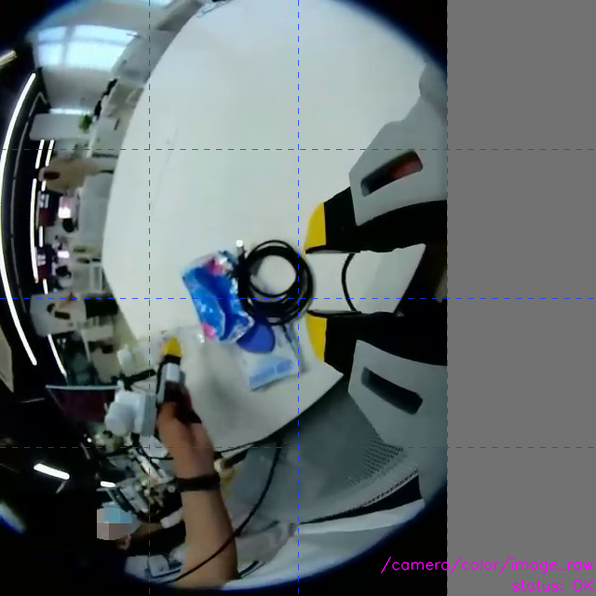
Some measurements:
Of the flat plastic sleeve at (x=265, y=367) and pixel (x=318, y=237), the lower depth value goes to pixel (x=318, y=237).
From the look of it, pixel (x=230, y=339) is 0.290 m from the camera.
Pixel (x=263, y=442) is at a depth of 0.321 m.
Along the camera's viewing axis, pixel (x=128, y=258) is 0.672 m out.
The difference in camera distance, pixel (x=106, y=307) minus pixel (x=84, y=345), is -0.502 m.
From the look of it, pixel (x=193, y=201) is 0.374 m from the camera.
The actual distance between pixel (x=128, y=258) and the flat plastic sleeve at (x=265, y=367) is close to 0.607 m.
